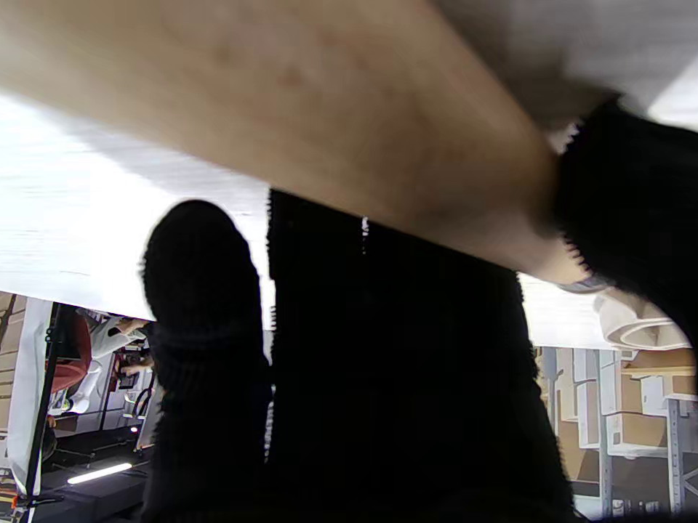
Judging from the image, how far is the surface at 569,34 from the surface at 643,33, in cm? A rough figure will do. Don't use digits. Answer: One centimetre.
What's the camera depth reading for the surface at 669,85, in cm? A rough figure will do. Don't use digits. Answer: Seven centimetres.
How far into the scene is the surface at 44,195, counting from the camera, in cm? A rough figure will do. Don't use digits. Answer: Thirteen centimetres.
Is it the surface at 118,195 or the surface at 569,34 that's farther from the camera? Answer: The surface at 118,195.
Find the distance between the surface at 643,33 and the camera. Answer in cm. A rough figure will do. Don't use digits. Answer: Six centimetres.
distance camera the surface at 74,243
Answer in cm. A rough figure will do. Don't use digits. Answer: Nineteen centimetres.
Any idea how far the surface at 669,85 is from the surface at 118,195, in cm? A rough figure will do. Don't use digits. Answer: Fifteen centimetres.
